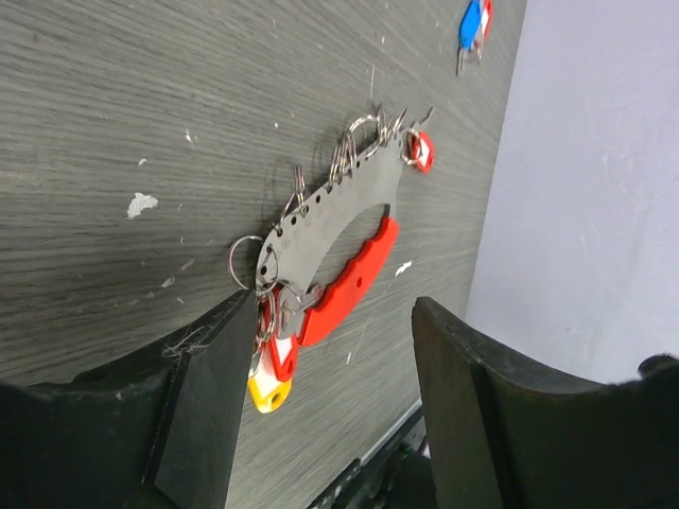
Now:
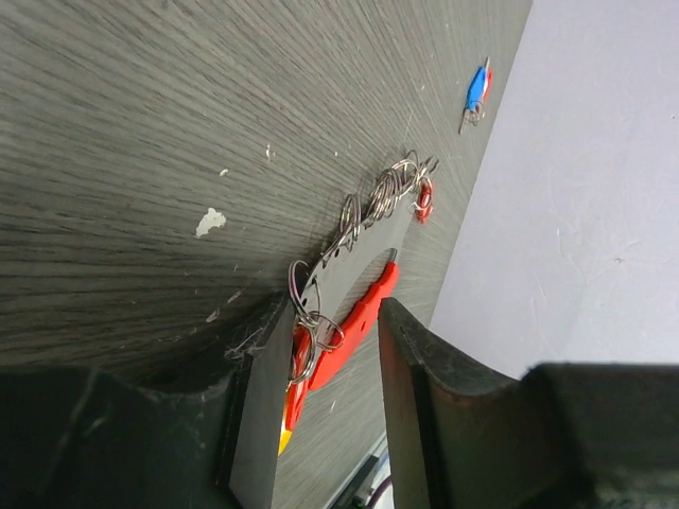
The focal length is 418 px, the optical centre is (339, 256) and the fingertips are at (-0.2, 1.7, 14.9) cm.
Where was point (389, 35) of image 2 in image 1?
[314, 1]
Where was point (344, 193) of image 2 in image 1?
[297, 159]
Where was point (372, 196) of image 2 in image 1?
[334, 158]
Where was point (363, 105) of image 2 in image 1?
[298, 74]
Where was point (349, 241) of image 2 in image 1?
[307, 207]
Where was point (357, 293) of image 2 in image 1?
[344, 250]
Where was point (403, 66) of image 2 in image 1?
[346, 25]
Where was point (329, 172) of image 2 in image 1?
[272, 143]
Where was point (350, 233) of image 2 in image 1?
[308, 199]
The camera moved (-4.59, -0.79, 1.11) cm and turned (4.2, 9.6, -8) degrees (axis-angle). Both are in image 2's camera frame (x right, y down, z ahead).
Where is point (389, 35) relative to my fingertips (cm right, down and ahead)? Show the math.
Same point in image 1: (314, 1)
Lens distortion: small
Corrected for the turn = (314, 1) rotated by (-4.2, -9.6, 8) degrees = (278, 32)
Parallax in x = 278 - 389 = -111 px
Pixels from centre = 278 - 339 = -61 px
Depth = (focal length · move right - pixels from centre · move ahead) / parallax = (418 · (-4.59) - (-61) · 1.11) / (-111) = (-1918.62 - (-67.71)) / (-111) = -1850.91 / (-111) = 16.7 cm
Right of the camera = (x - centre x) · depth / focal length = (389 - 339) · 16.7 / 418 = 2.0 cm
Down from the camera = (y - centre y) · depth / focal length = (35 - 256) · 16.7 / 418 = -8.8 cm
From the fingertips = (right, down, depth) - fingertips = (2.0, -8.8, 16.7) - (-0.2, 1.7, 14.9) = (2.2, -10.5, 1.8) cm
Between the fingers? no
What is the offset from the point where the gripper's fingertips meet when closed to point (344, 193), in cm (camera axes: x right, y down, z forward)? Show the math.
Same point in image 1: (297, 159)
Lens distortion: small
Corrected for the turn = (297, 159) rotated by (-4.2, -9.6, 8) degrees = (238, 179)
Parallax in x = 238 - 344 = -106 px
Pixels from centre = 238 - 339 = -101 px
Depth = (focal length · move right - pixels from centre · move ahead) / parallax = (418 · (-4.59) - (-101) · 1.11) / (-106) = (-1918.62 - (-112.11)) / (-106) = -1806.51 / (-106) = 17.0 cm
Right of the camera = (x - centre x) · depth / focal length = (344 - 339) · 17.0 / 418 = 0.2 cm
Down from the camera = (y - centre y) · depth / focal length = (193 - 256) · 17.0 / 418 = -2.6 cm
From the fingertips = (right, down, depth) - fingertips = (0.2, -2.6, 17.0) - (-0.2, 1.7, 14.9) = (0.4, -4.3, 2.1) cm
Between the fingers? no
